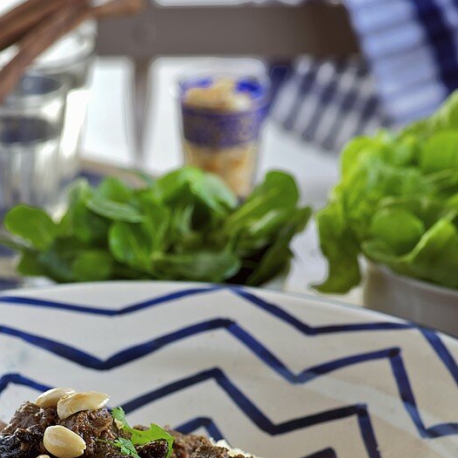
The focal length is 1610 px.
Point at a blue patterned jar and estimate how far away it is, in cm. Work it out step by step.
Pixel: (224, 124)
Edge pixels: (220, 73), (236, 193)
Span in the image = √((236 − 220)² + (193 − 73)²) = 121 px
Real span ≈ 8.2 cm
Depth = focal length × real span ÷ span in the image = 1610 × 8.2 ÷ 121 = 109.1 cm
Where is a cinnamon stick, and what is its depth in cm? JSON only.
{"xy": [17, 68], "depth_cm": 97.6}
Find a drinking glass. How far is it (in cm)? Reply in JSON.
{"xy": [16, 156], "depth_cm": 97.3}
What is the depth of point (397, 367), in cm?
79.3
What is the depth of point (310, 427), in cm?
80.3
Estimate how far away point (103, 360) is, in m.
0.823
